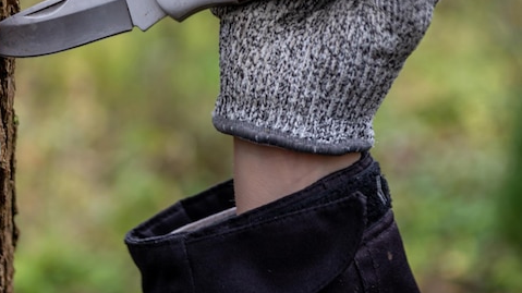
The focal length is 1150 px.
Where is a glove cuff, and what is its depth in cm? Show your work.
Position in the image: (294, 137)
Endpoints: (214, 125), (371, 147)
Span in the image = sqrt((371 - 214)^2 + (147 - 125)^2) = 159 px
Physical span ≈ 7.4 cm
Distance = focal length * physical span / span in the image = 1150 * 7.4 / 159 = 53.5 cm
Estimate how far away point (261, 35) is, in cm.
54.1
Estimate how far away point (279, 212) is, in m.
0.537
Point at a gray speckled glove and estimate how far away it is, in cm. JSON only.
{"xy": [320, 22], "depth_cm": 53.4}
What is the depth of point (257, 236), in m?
0.534
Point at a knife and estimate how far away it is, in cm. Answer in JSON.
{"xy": [148, 0], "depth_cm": 54.4}
